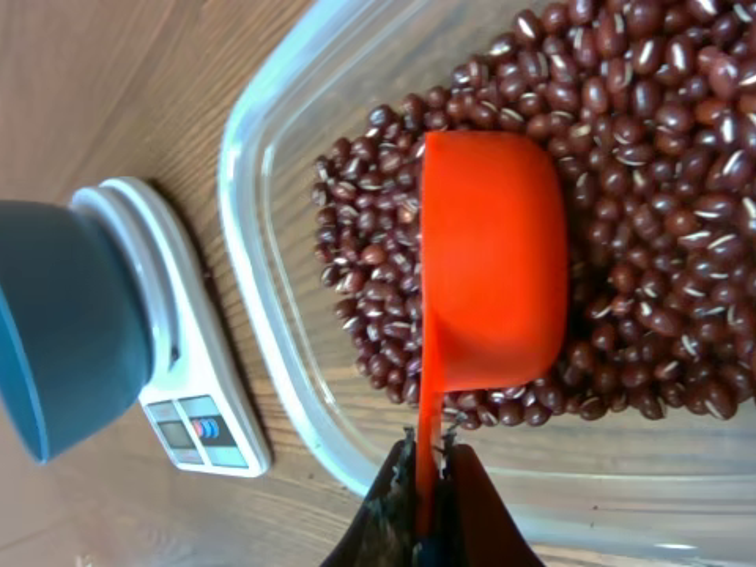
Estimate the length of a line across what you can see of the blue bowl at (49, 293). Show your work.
Real size ≈ 13.9 cm
Edges: (15, 202), (100, 429)
Apparent size = √((100 - 15)² + (429 - 202)²) = 242 px
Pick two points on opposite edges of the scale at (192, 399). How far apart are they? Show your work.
Real size ≈ 21.4 cm
Edges: (111, 179), (221, 473)
Apparent size = √((221 - 111)² + (473 - 179)²) = 314 px
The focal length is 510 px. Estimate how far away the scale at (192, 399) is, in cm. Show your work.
Depth = focal length · real size / apparent size = 510 · 21.4 / 314 = 34.8 cm
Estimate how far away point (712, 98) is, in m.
0.095
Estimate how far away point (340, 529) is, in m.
0.301
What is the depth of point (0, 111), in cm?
57.3
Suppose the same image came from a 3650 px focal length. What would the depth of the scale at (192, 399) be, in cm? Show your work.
Depth = focal length · real size / apparent size = 3650 · 21.4 / 314 = 248.8 cm
